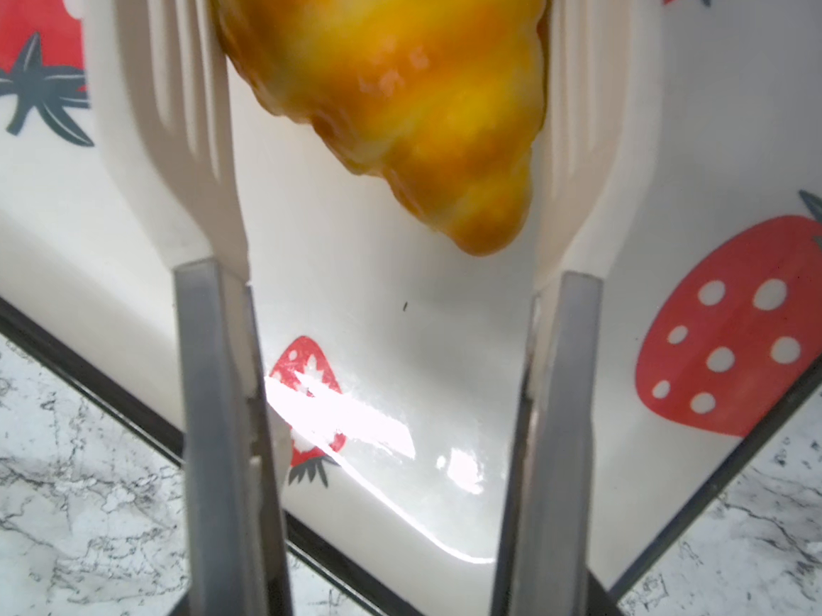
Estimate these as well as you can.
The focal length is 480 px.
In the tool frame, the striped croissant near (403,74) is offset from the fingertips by 0.005 m left, 0.081 m up and 0.029 m forward.
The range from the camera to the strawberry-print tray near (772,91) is 0.133 m.
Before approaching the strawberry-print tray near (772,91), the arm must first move 0.097 m right and 0.073 m up.
